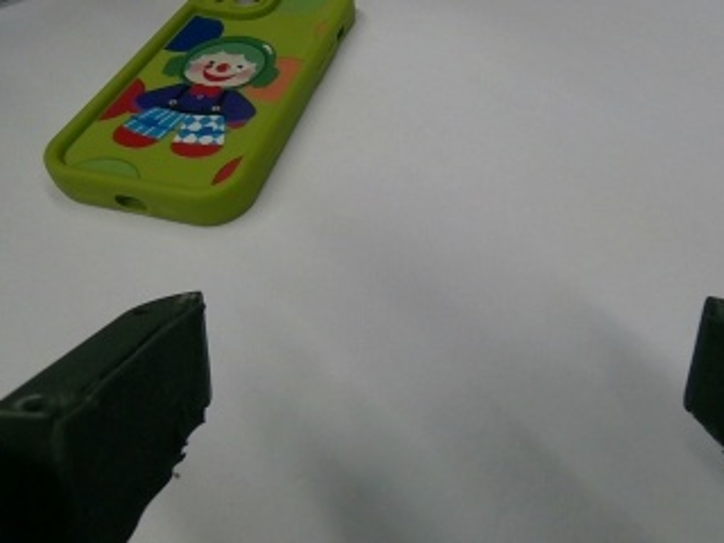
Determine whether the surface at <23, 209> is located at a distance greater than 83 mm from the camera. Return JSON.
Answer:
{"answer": true}
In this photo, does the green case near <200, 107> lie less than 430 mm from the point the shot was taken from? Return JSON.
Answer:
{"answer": true}
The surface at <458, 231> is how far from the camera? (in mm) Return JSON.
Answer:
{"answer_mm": 160}
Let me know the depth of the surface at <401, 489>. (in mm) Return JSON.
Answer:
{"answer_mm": 117}
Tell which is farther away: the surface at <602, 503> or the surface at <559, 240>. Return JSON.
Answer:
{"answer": "surface at <559, 240>"}
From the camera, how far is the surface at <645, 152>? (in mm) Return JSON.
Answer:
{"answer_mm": 174}
